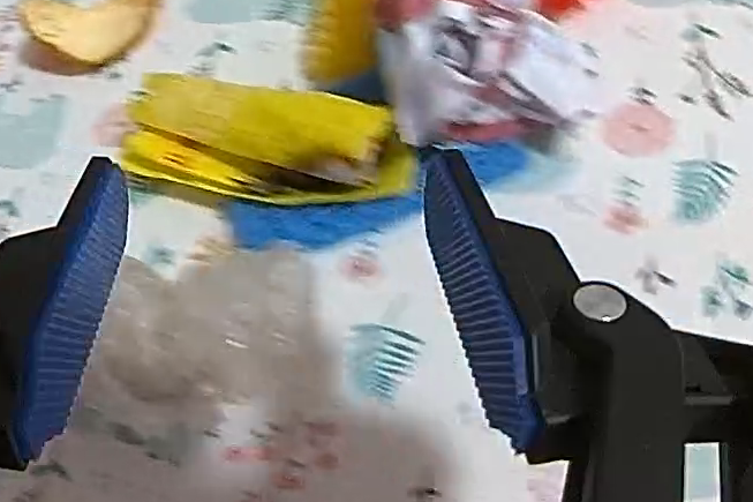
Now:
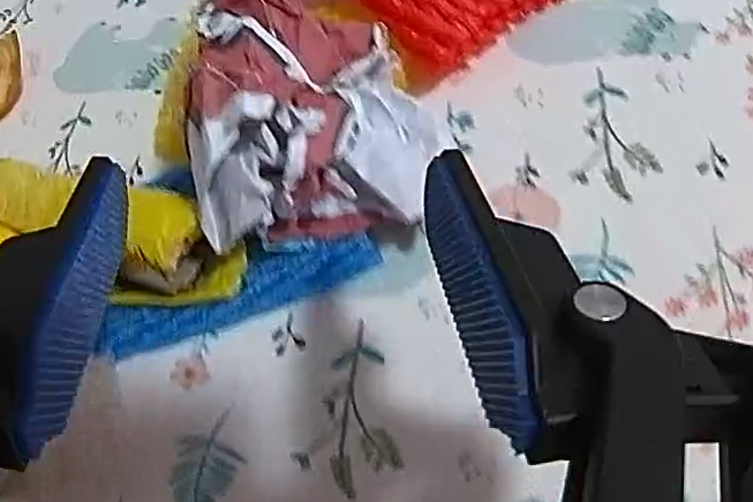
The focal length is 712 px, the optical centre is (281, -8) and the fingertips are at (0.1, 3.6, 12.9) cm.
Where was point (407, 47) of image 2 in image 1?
out of view
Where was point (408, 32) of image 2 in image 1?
out of view
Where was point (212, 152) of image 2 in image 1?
[413, 53]
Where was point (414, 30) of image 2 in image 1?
out of view
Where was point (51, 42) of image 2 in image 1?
out of view
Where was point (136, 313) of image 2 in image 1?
[312, 213]
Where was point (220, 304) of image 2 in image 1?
[392, 200]
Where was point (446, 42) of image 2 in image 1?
out of view
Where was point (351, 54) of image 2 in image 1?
out of view
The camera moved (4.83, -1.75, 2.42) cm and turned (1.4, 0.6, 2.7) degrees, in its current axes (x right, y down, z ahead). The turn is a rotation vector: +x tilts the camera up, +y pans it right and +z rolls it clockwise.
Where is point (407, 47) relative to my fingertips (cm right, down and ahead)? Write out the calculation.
Match in image 1: out of view, so can't triangulate
Estimated depth: about 21.2 cm
Right of the camera = (x - centre x) * depth / focal length = (407 - 281) * 21.2 / 712 = 3.8 cm
Down from the camera = (y - centre y) * depth / focal length = (47 - (-8)) * 21.2 / 712 = 1.6 cm
Offset = (right, down, depth) - fingertips = (3.8, 1.6, 21.2) - (0.1, 3.6, 12.9) = (3.7, -2.0, 8.3) cm
Between the fingers? no
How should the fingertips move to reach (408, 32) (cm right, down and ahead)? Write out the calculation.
Match in image 1: out of view, so can't triangulate
Estimated depth: about 20.9 cm
Right of the camera = (x - centre x) * depth / focal length = (408 - 281) * 20.9 / 712 = 3.7 cm
Down from the camera = (y - centre y) * depth / focal length = (32 - (-8)) * 20.9 / 712 = 1.2 cm
Offset = (right, down, depth) - fingertips = (3.7, 1.2, 20.9) - (0.1, 3.6, 12.9) = (3.6, -2.4, 8.0) cm
Between the fingers? no
